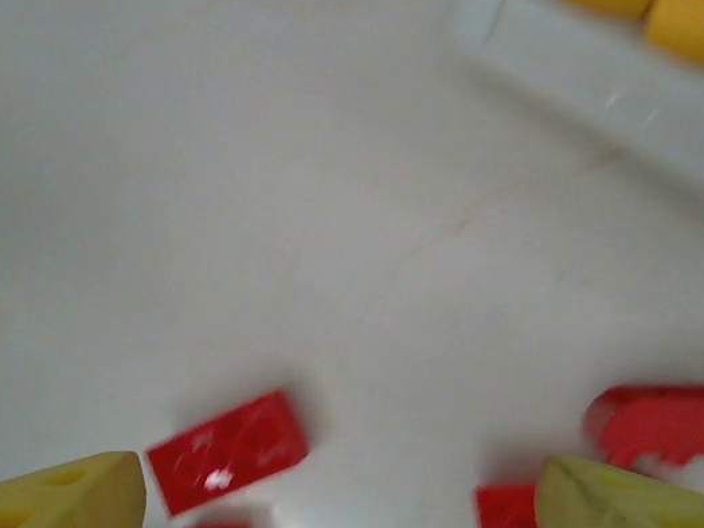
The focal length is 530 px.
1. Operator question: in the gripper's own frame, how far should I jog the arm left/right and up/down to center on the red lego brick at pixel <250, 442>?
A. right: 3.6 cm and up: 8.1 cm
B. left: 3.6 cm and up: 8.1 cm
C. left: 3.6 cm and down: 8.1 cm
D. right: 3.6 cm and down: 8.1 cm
C
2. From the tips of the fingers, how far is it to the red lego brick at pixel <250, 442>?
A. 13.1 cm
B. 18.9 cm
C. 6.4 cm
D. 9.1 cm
A
